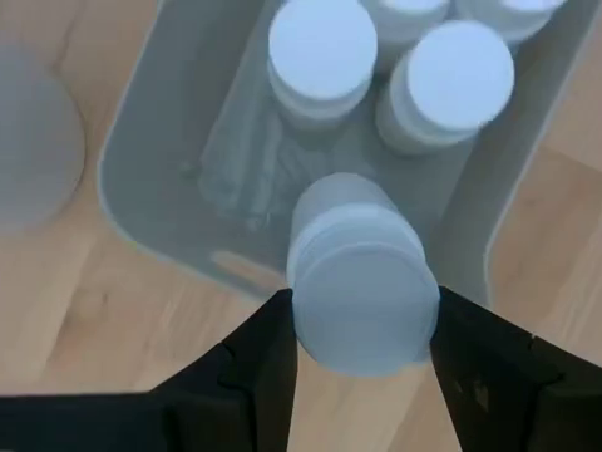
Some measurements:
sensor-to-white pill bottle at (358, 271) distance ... 9.5 cm.
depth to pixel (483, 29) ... 13.2 cm.
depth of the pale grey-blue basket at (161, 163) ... 16.7 cm.
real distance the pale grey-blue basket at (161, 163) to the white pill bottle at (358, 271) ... 10.7 cm.
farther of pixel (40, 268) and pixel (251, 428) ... Pixel (40, 268).
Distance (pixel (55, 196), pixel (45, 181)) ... 1.5 cm.
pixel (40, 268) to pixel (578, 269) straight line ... 28.7 cm.
